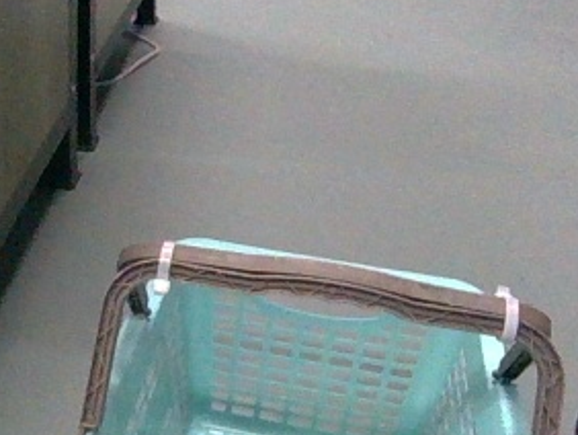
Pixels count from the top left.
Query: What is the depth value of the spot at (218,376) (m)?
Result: Approximately 0.77 meters.
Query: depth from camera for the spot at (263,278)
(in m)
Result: Approximately 0.50 meters.
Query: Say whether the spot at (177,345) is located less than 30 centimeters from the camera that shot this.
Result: No.
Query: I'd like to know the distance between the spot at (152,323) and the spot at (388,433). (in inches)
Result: Approximately 11 inches.
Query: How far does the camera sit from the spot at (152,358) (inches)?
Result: Approximately 25 inches.
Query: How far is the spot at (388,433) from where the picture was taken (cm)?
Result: Approximately 79 centimeters.
